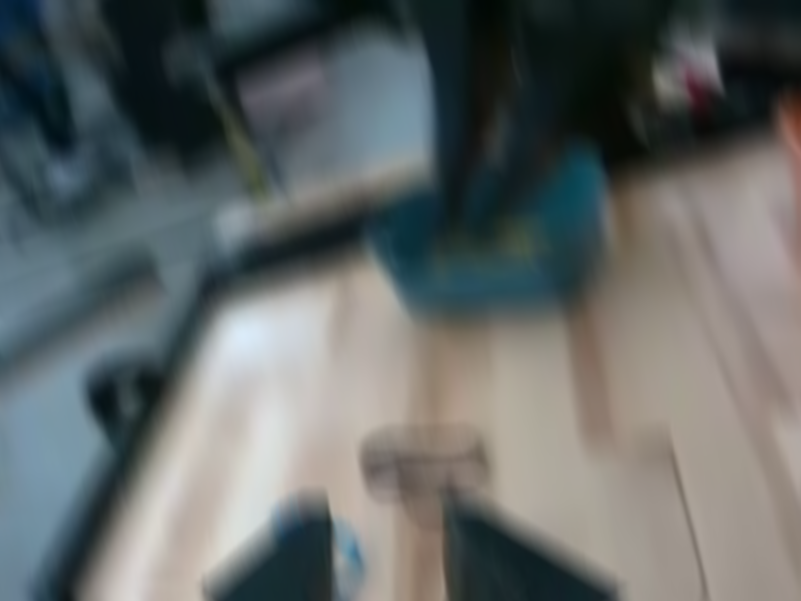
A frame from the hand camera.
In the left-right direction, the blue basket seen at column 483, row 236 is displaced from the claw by 1.8 inches right.
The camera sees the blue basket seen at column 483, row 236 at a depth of 9.8 inches.
